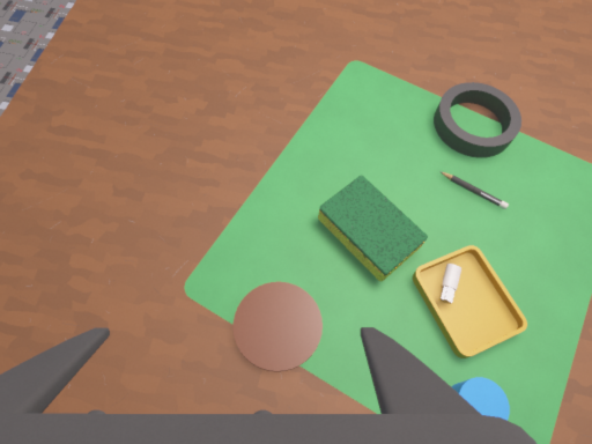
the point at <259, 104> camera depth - 57.0cm.
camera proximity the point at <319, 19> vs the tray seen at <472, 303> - The tray seen at <472, 303>.
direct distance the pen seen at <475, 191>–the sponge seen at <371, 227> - 14.7cm.
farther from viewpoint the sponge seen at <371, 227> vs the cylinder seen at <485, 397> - The sponge.
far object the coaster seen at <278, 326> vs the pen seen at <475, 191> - The pen.
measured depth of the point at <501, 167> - 54.0cm.
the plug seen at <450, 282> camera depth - 45.3cm.
